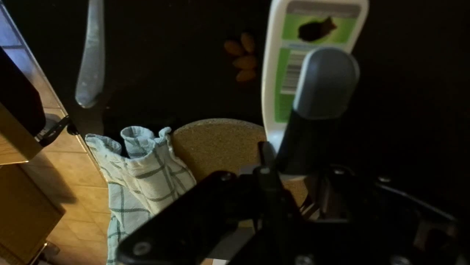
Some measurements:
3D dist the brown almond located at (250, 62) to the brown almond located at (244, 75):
1.4 centimetres
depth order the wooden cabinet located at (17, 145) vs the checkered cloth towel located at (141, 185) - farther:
The wooden cabinet
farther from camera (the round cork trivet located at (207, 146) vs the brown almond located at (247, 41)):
The round cork trivet
